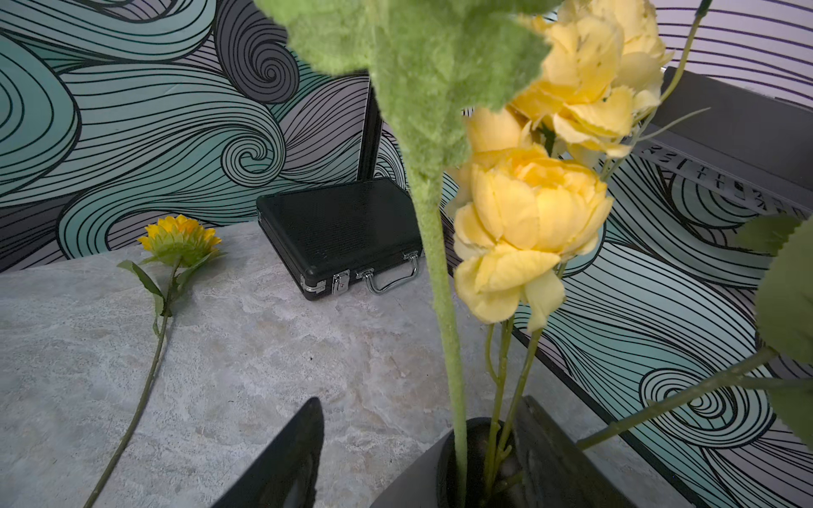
Find the pale yellow rose spray at (527, 229) in the image. Is the black case at (343, 237) to the right or left of it?
=> Left.
Say the robot moves its gripper 90 centimeters forward in the direction it's pointing. Would the fingertips end up past where they'd be level with the black case at (343, 237)? Return a boolean.
=> True
Camera-relative depth: does the pale yellow rose spray at (527, 229) move closer or farther to get to the black case at (343, 237)?
=> Farther.
